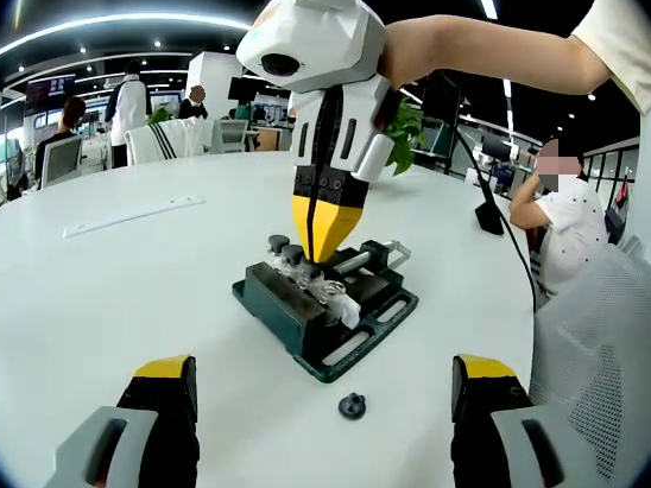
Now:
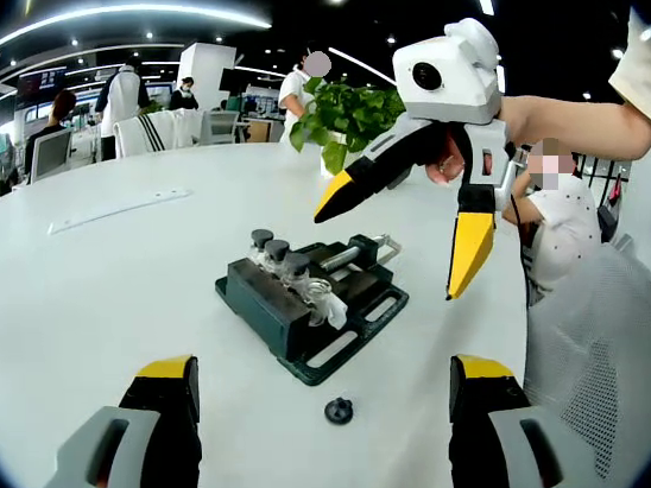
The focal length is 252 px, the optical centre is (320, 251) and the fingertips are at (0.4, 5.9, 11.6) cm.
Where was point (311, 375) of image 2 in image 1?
[326, 373]
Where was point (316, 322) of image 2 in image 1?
[330, 322]
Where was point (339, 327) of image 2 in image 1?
[352, 326]
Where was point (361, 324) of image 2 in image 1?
[373, 325]
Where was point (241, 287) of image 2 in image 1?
[259, 290]
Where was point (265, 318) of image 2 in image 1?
[282, 318]
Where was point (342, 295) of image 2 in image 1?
[356, 296]
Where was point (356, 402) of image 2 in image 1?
[368, 398]
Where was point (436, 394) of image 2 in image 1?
[444, 393]
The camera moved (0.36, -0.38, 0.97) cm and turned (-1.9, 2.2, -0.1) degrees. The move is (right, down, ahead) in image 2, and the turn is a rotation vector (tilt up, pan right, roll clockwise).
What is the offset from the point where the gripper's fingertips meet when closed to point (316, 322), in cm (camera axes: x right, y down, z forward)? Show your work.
In image 1: (330, 322)
Lens distortion: small
With the camera's turn undone = (330, 322) rotated by (1.9, -2.2, 0.1) degrees = (320, 313)
Shift in y = 313 − 322 = -9 px, too small to triangulate
Depth by eye ≈ 17.7 cm
Right of the camera ≈ -0.3 cm
Down from the camera ≈ 5.2 cm
Offset = (right, down, depth) − fingertips = (-0.3, 5.2, 17.7) − (0.4, 5.9, 11.6) = (-0.7, -0.7, 6.1) cm
Would the fingertips close on that exact spot? no
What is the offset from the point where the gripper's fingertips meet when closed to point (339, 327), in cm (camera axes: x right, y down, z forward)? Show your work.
In image 1: (352, 326)
Lens distortion: too large to triangulate
Depth by eye ≈ 17.7 cm
Right of the camera ≈ 1.3 cm
Down from the camera ≈ 5.5 cm
Offset = (right, down, depth) − fingertips = (1.3, 5.5, 17.7) − (0.4, 5.9, 11.6) = (0.9, -0.4, 6.1) cm
Would the fingertips close on that exact spot? no
